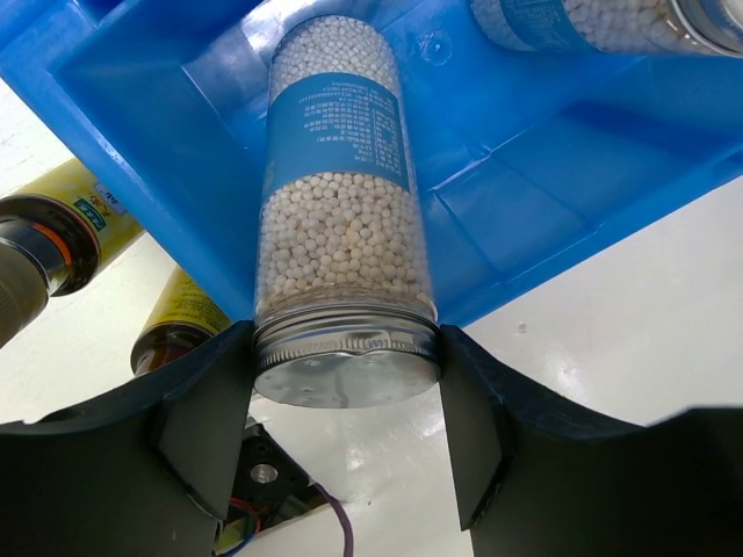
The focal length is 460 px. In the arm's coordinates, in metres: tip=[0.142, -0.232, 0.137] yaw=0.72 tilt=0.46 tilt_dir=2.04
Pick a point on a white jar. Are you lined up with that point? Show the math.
White jar: pixel (341, 266)
Where the gripper would land: (346, 333)
Gap right in the picture ≈ -0.002 m
Gap up in the picture ≈ 0.028 m
Picture right, in the arm's axes = (cos(yaw), sin(yaw)) = (cos(0.72), sin(0.72)) = (0.752, 0.659)
Picture up, in the arm's axes = (-sin(yaw), cos(yaw)) = (-0.659, 0.752)
Move = gap right · picture right + gap up · picture up = -0.002 · (0.752, 0.659) + 0.028 · (-0.659, 0.752) = (-0.020, 0.020) m
Goal = tip + move = (0.142, -0.232) + (-0.020, 0.020) = (0.122, -0.212) m
Length of the move = √((-0.020)² + 0.020²) = 0.028 m
Lined up (within 0.02 m)? 0.028 ≥ 0.02, so no
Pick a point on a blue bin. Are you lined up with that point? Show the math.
Blue bin: pixel (548, 156)
Where the gripper would land: (346, 333)
Gap right in the picture ≈ 0.103 m
Gap up in the picture ≈ 0.041 m
Picture right, in the arm's axes = (cos(yaw), sin(yaw)) = (cos(0.72), sin(0.72)) = (0.752, 0.659)
Picture up, in the arm's axes = (-sin(yaw), cos(yaw)) = (-0.659, 0.752)
Move = gap right · picture right + gap up · picture up = 0.103 · (0.752, 0.659) + 0.041 · (-0.659, 0.752) = (0.050, 0.099) m
Goal = tip + move = (0.142, -0.232) + (0.050, 0.099) = (0.192, -0.133) m
Length of the move = √(0.050² + 0.099²) = 0.111 m
Lined up (within 0.02 m)? 0.111 ≥ 0.02, so no
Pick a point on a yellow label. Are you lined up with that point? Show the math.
Yellow label: pixel (71, 185)
Where the gripper would land: (346, 333)
Gap right in the picture ≈ -0.094 m
Gap up in the picture ≈ 0.043 m
Picture right, in the arm's axes = (cos(yaw), sin(yaw)) = (cos(0.72), sin(0.72)) = (0.752, 0.659)
Picture up, in the arm's axes = (-sin(yaw), cos(yaw)) = (-0.659, 0.752)
Move = gap right · picture right + gap up · picture up = -0.094 · (0.752, 0.659) + 0.043 · (-0.659, 0.752) = (-0.099, -0.030) m
Goal = tip + move = (0.142, -0.232) + (-0.099, -0.030) = (0.043, -0.262) m
Length of the move = √((-0.099)² + (-0.030)²) = 0.103 m
Lined up (within 0.02 m)? 0.103 ≥ 0.02, so no
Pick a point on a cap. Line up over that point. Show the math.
Cap: pixel (24, 296)
Where the gripper would land: (346, 333)
Gap right in the picture ≈ -0.089 m
Gap up in the picture ≈ 0.023 m
Picture right, in the arm's axes = (cos(yaw), sin(yaw)) = (cos(0.72), sin(0.72)) = (0.752, 0.659)
Picture up, in the arm's axes = (-sin(yaw), cos(yaw)) = (-0.659, 0.752)
Move = gap right · picture right + gap up · picture up = -0.089 · (0.752, 0.659) + 0.023 · (-0.659, 0.752) = (-0.082, -0.041) m
Goal = tip + move = (0.142, -0.232) + (-0.082, -0.041) = (0.060, -0.273) m
Length of the move = √((-0.082)² + (-0.041)²) = 0.092 m
Lined up before the move (within 0.02 m)? 0.092 ≥ 0.02, so no
